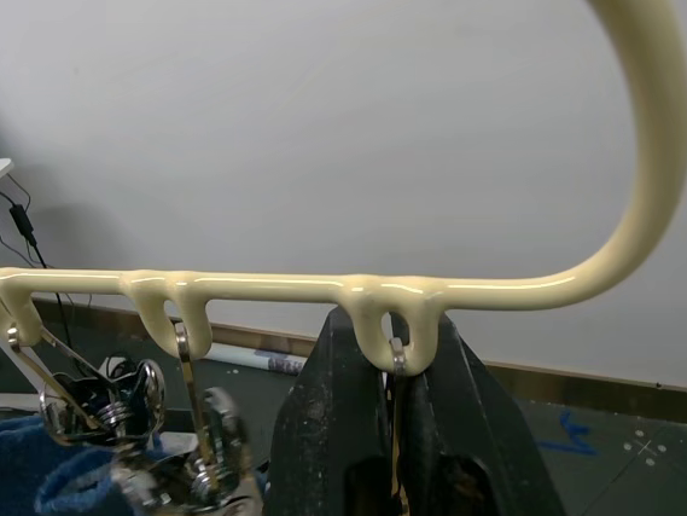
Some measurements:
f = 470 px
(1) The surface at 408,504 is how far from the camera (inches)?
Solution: 2.8
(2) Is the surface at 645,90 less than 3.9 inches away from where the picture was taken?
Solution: yes
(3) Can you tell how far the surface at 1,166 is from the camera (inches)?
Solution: 36.5
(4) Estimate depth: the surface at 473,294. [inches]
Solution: 2.7
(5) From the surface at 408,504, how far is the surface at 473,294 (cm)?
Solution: 3.3
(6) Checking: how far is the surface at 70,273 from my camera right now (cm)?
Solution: 9.5
